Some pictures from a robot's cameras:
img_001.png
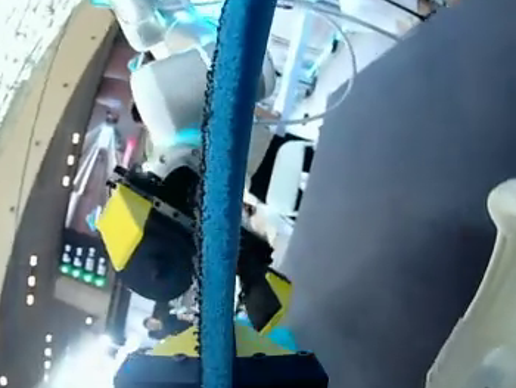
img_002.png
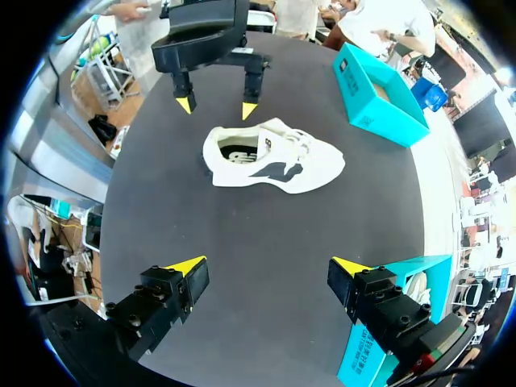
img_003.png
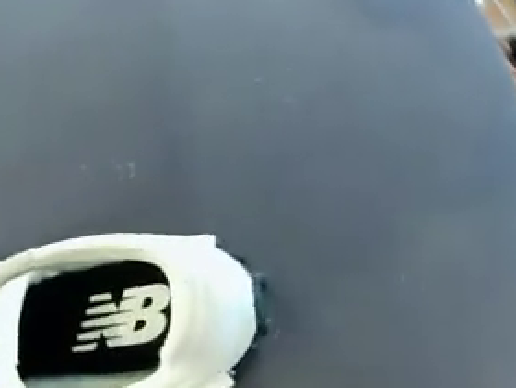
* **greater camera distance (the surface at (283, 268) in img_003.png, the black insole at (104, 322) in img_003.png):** the surface at (283, 268) in img_003.png
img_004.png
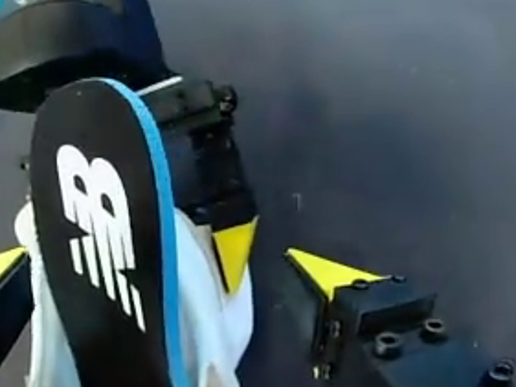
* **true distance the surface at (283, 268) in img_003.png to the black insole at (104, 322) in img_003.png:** 0.11 metres
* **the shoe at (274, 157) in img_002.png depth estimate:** 0.26 metres
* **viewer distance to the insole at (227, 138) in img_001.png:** 0.05 metres
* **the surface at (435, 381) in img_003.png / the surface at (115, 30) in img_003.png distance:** 0.36 metres
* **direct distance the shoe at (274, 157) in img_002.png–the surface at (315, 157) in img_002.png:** 0.10 metres
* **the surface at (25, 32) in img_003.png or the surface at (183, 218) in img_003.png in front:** the surface at (183, 218) in img_003.png
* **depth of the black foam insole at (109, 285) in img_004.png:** 0.12 metres
